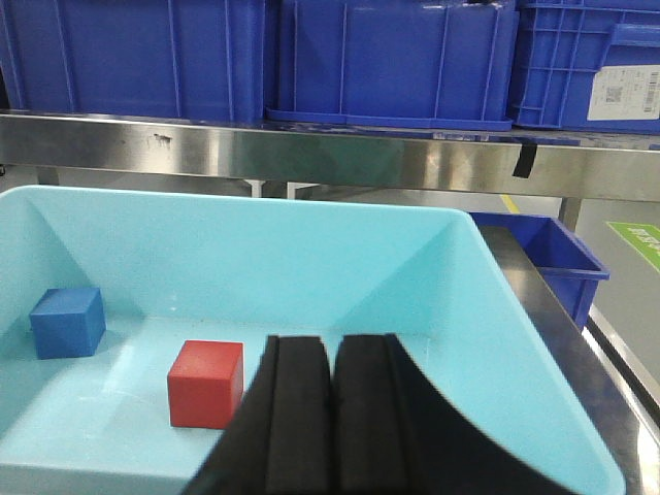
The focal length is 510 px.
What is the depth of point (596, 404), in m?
0.33
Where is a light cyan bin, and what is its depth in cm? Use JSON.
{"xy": [308, 221], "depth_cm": 35.8}
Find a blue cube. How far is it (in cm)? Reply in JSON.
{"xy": [67, 321], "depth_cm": 32.7}
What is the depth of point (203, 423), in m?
0.28
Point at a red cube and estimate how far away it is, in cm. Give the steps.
Pixel: (206, 384)
Edge pixels: (203, 428), (208, 340)
Apparent size = √((208 − 203)² + (428 − 340)²) = 88 px
True size ≈ 4.8 cm
Distance from the camera = focal length × true size ÷ apparent size = 510 × 4.8 ÷ 88 = 27.8 cm
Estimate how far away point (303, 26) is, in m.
0.71
